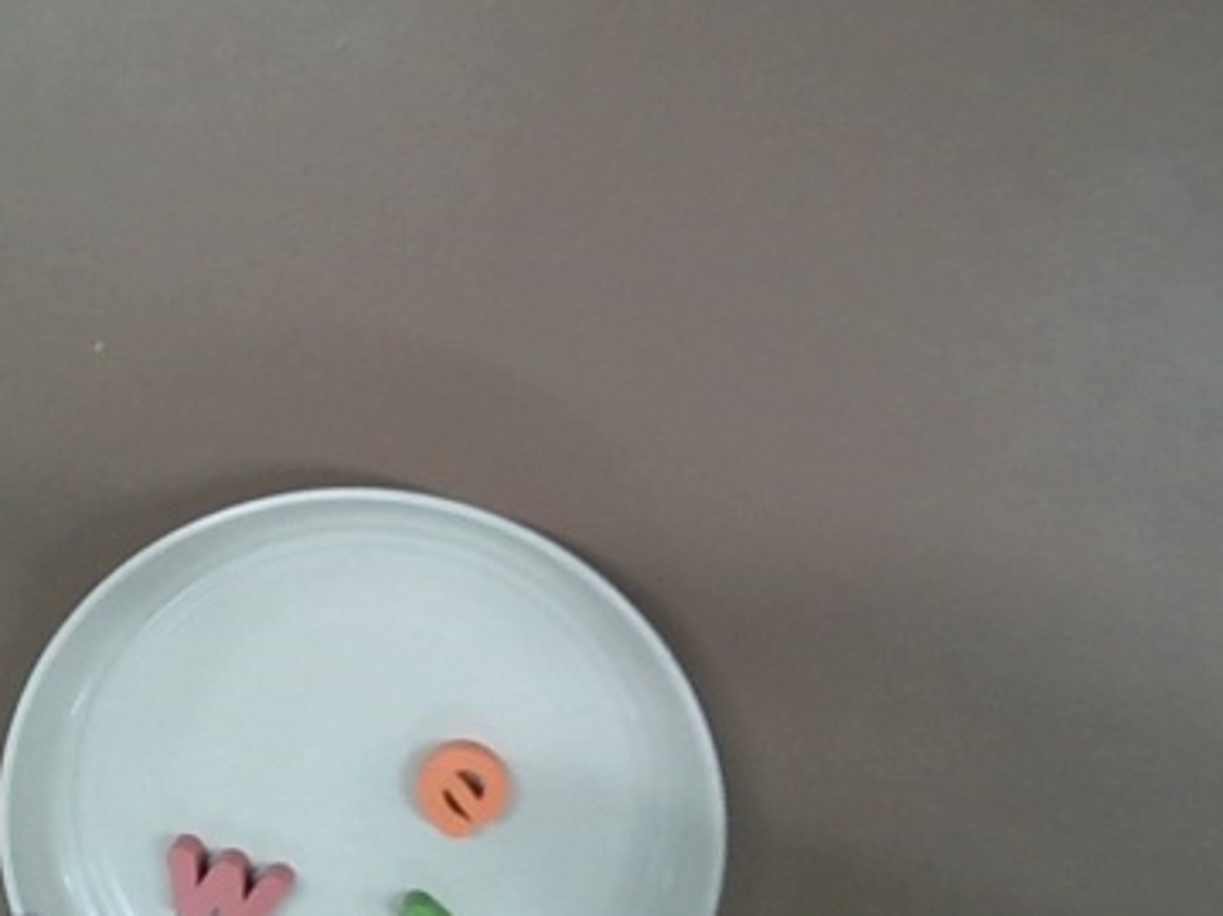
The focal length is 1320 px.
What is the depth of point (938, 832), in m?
0.39
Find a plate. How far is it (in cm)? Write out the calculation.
Position in the image: (253, 692)
Opposite edges: (1, 827), (723, 827)
Size in the image = 723 - 1 = 722 px
Actual size ≈ 19.9 cm
Distance = focal length * actual size / size in the image = 1320 * 19.9 / 722 = 36.4 cm
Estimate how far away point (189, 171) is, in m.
0.35
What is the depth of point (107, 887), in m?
0.38
